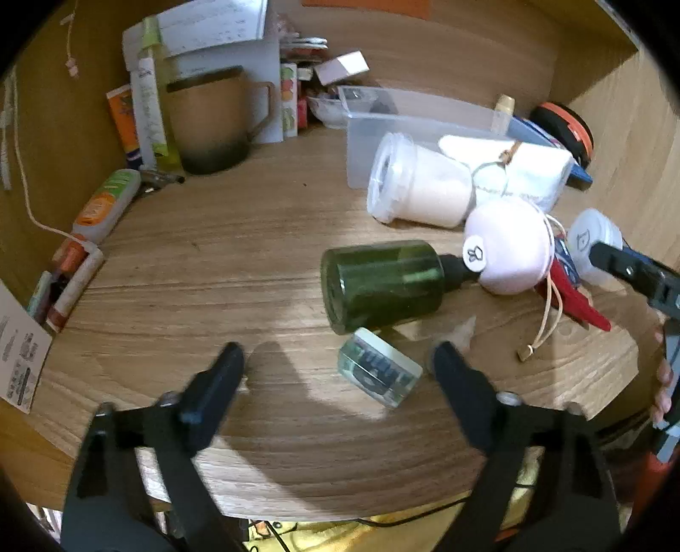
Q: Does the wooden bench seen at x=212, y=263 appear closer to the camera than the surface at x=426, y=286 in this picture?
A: no
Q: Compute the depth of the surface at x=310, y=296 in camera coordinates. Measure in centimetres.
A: 15.0 centimetres
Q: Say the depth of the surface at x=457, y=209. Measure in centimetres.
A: 16.8 centimetres
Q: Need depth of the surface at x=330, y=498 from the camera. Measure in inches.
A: 3.2 inches
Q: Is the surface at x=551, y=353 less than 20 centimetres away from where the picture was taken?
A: yes
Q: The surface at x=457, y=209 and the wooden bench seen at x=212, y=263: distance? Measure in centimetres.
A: 17.4 centimetres
